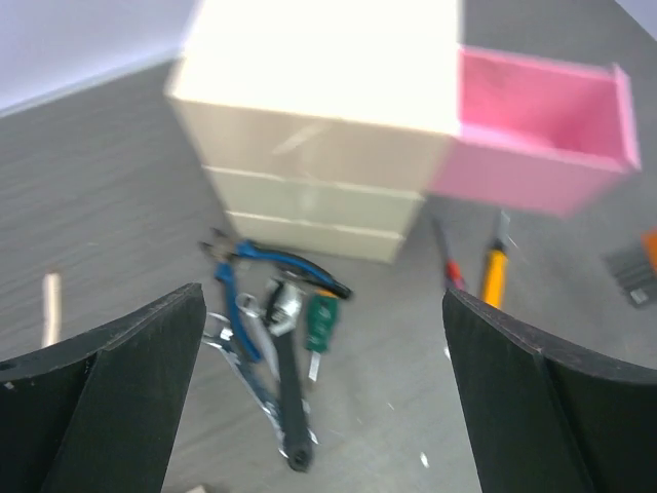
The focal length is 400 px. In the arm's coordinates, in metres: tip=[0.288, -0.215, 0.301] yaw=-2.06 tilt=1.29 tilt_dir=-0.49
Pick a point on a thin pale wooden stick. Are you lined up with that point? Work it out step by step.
Thin pale wooden stick: at (53, 279)
Where the gripper would land, going straight down: (318, 376)
Gap right in the image ≈ -0.296 m
Gap up in the image ≈ 0.096 m
Image right, in the arm's axes = (cos(yaw), sin(yaw)) = (cos(-2.06), sin(-2.06)) = (-0.470, -0.883)
Image up, in the arm's axes = (-sin(yaw), cos(yaw)) = (0.883, -0.470)
Move = gap right * image right + gap up * image up = -0.296 * (-0.470, -0.883) + 0.096 * (0.883, -0.470) = (0.224, 0.216) m
Goal = tip + move = (0.288, -0.215) + (0.224, 0.216) = (0.512, 0.001) m
Distance to move = sqrt(0.224^2 + 0.216^2) = 0.311 m
Lined up (within 0.02 m)? 0.311 >= 0.02, so no
